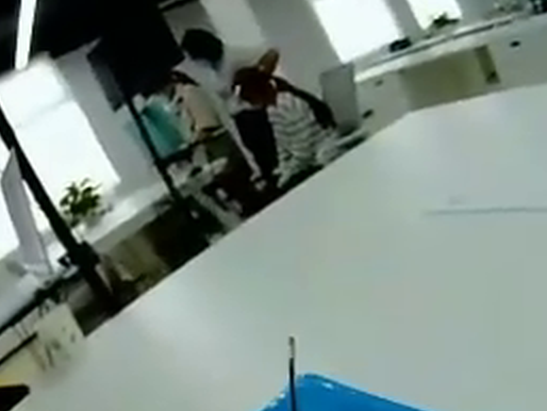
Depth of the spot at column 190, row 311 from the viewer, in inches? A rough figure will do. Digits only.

23

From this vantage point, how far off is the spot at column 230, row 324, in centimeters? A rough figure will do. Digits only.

50

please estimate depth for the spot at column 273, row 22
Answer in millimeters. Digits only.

4008

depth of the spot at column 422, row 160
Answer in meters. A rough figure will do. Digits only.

0.74

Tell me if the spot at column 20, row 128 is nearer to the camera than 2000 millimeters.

no

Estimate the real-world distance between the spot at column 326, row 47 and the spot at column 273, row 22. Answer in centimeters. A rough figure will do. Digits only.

65

